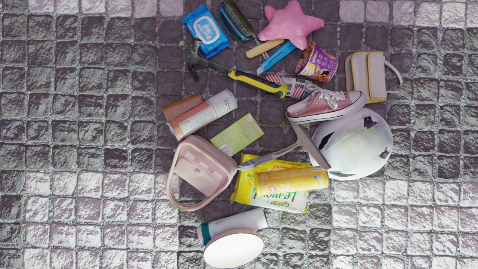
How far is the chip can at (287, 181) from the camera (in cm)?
101.4
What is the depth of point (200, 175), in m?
1.024
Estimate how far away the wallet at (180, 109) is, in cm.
109.0
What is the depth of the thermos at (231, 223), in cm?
108.5
